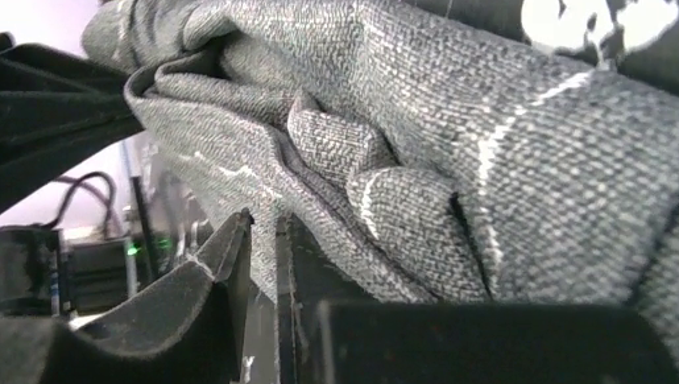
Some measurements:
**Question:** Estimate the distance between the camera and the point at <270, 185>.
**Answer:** 14.0 centimeters

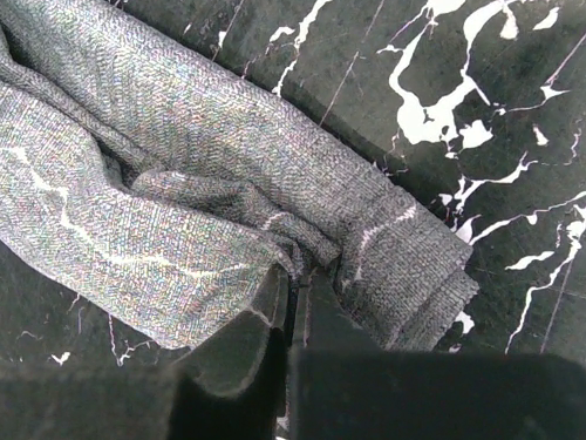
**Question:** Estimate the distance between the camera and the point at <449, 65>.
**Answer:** 12.5 centimeters

